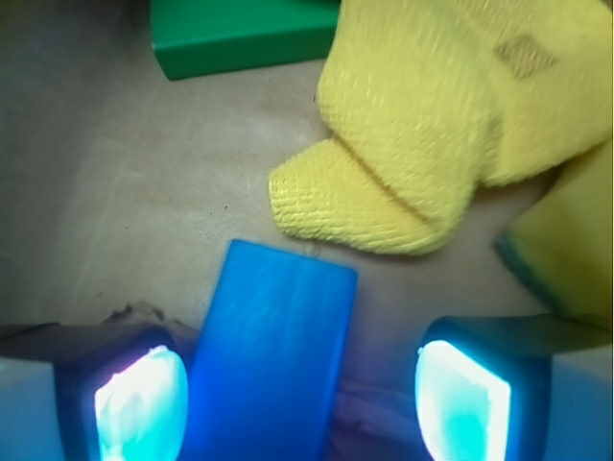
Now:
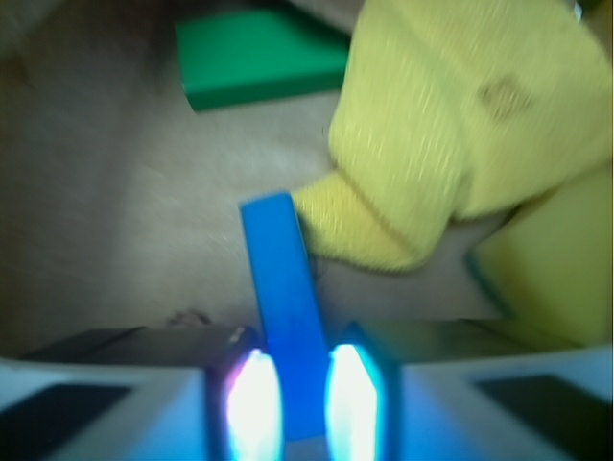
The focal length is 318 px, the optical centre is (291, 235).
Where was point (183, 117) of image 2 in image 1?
[155, 86]
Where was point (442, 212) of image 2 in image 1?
[469, 169]
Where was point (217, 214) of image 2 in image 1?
[185, 190]
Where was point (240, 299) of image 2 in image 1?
[207, 291]
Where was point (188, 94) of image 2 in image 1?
[157, 51]
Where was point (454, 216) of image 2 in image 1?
[481, 180]
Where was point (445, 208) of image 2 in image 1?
[472, 163]
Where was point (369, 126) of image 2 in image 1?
[369, 71]
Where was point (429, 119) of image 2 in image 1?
[442, 57]
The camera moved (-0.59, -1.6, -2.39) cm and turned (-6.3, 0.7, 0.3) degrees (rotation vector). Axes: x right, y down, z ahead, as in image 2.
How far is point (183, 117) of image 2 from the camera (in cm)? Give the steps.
Same point in image 1: (155, 86)
Lens distortion: small
Corrected for the turn = (155, 86) rotated by (6.3, -0.7, -0.3) degrees = (141, 41)
Disparity in y = 41 - 117 = -76 px
Pixels from centre = 41 - 235 = -194 px
Depth = (focal length · move down - pixels from centre · move ahead) / disparity = (318 · (-1.6) - (-194) · (-2.39)) / (-76) = (-508.8 - 463.66) / (-76) = -972.46 / (-76) = 12.8 cm
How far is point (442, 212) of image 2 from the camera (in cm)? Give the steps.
Same point in image 1: (469, 169)
Lens distortion: small
Corrected for the turn = (469, 169) rotated by (6.3, -0.7, -0.3) degrees = (469, 131)
Disparity in y = 131 - 212 = -81 px
Pixels from centre = 131 - 235 = -104 px
Depth = (focal length · move down - pixels from centre · move ahead) / disparity = (318 · (-1.6) - (-104) · (-2.39)) / (-81) = (-508.8 - 248.56) / (-81) = -757.36 / (-81) = 9.4 cm
